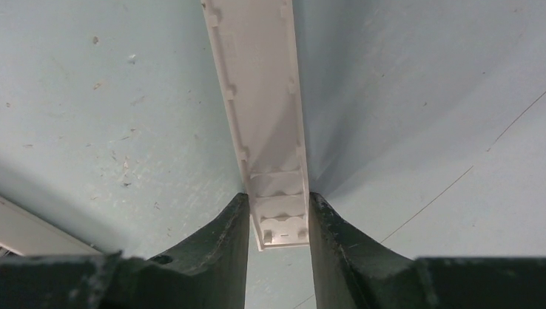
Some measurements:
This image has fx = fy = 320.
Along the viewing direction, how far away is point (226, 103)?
about 12.2 cm
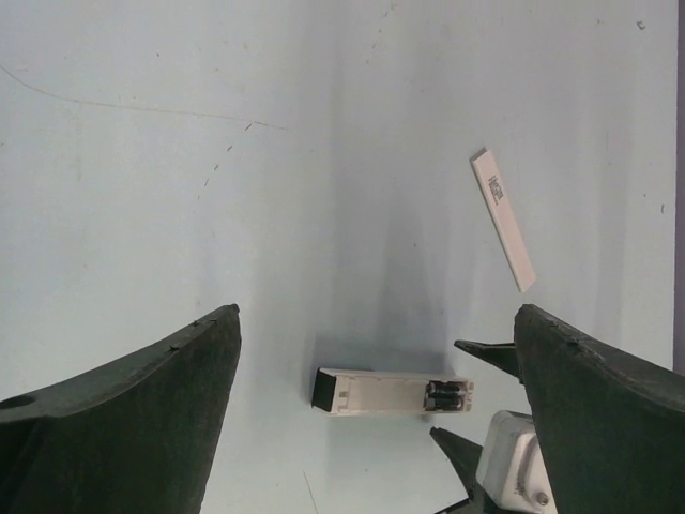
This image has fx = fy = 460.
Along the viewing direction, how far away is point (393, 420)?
about 37.0 cm
